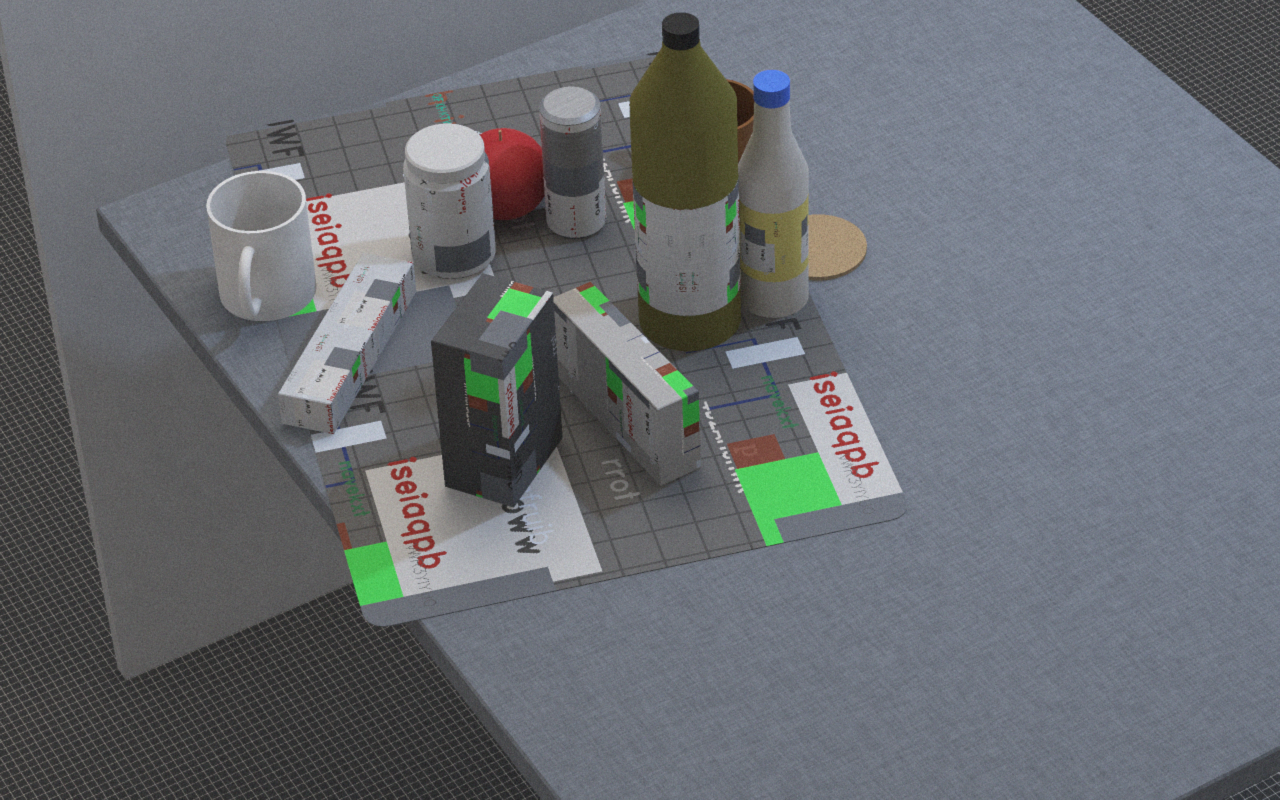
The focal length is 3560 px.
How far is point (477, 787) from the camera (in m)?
3.652
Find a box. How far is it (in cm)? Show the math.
Position in the image: (347, 343)
Edges: (319, 326), (376, 359)
Span in pixels = √((376 − 319)² + (359 − 326)²) = 66 px
True span ≈ 5.6 cm
Distance = focal length × true span / span in pixels = 3560 × 5.6 / 66 = 302.1 cm
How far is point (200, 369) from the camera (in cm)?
358.0
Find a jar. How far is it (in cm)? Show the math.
Position in the image: (449, 201)
Edges: (441, 124), (457, 278)
Span in pixels = √((457 − 441)² + (278 − 124)²) = 155 px
True span ≈ 13.6 cm
Distance = focal length × true span / span in pixels = 3560 × 13.6 / 155 = 312.4 cm
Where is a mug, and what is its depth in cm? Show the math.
Position in the image: (261, 245)
Edges: (252, 172), (270, 320)
Span in pixels = √((270 − 252)² + (320 − 172)²) = 149 px
True span ≈ 12.9 cm
Distance = focal length × true span / span in pixels = 3560 × 12.9 / 149 = 308.2 cm
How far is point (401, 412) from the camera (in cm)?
297.7
